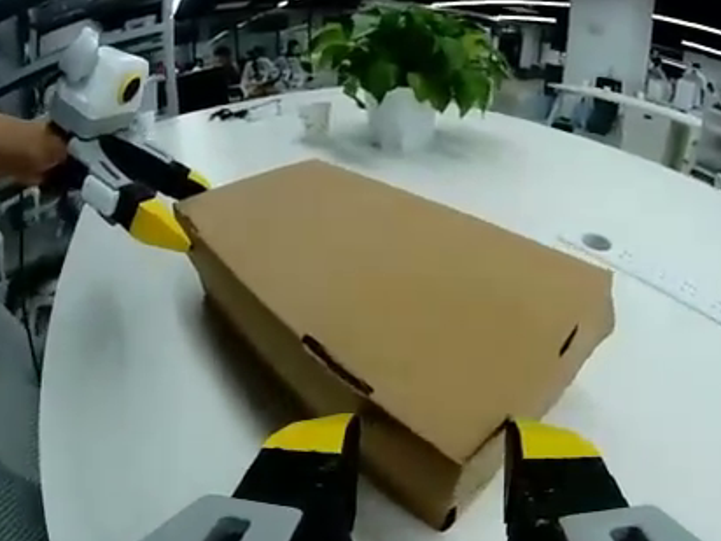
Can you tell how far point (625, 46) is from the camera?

Its depth is about 345.6 cm.

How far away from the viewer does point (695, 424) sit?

Depth: 16.5 cm.

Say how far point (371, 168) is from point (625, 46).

Approximately 542.8 cm.

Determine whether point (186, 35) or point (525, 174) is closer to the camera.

Point (525, 174) is closer to the camera.

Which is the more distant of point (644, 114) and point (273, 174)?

Point (644, 114) lies farther out.

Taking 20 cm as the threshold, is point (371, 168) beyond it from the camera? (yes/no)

yes

